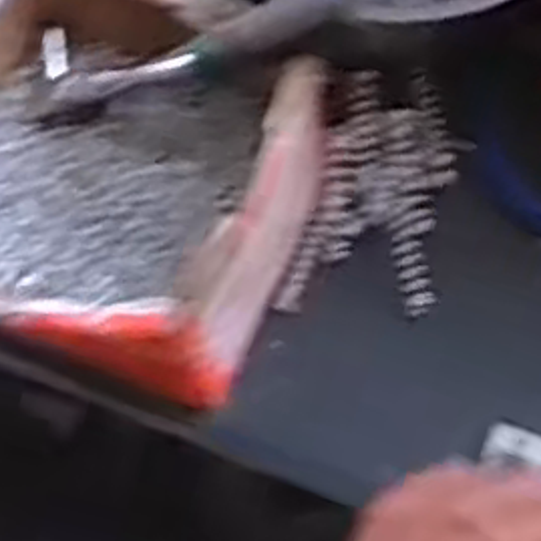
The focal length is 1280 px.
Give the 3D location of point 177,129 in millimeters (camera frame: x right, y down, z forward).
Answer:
(-40, -61, 563)

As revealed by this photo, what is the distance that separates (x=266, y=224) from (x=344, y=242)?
6.3 cm

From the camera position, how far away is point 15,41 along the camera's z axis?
563mm

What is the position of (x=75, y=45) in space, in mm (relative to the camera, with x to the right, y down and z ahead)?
(-85, -98, 572)

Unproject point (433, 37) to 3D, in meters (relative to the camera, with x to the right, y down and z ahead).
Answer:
(0.075, -0.107, 0.591)

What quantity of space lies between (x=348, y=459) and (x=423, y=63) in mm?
186

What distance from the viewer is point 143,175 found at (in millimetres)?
558

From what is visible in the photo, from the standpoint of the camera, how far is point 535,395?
0.56 metres

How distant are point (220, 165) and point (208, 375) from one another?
100 mm

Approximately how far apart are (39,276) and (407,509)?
18.6 centimetres

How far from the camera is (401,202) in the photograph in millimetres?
557

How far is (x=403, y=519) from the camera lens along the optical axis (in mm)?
432

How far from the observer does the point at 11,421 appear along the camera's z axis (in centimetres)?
106.7

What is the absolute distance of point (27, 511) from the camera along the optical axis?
1062 millimetres

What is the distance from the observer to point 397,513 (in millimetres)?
440

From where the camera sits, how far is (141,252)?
54.4 centimetres
